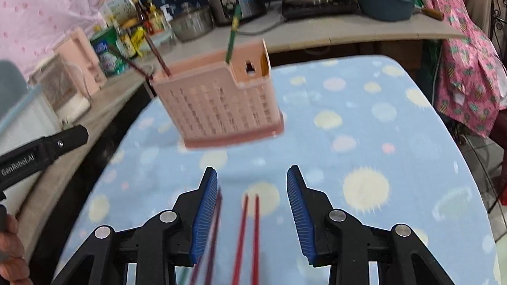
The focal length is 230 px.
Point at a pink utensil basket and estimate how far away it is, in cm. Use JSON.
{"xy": [217, 102], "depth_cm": 33.4}
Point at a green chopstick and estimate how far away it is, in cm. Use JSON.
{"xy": [229, 55], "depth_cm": 34.4}
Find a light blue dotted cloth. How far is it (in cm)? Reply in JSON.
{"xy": [364, 137], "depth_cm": 31.1}
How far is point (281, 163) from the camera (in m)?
0.32
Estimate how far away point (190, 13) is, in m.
0.82
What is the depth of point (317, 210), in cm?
8.2
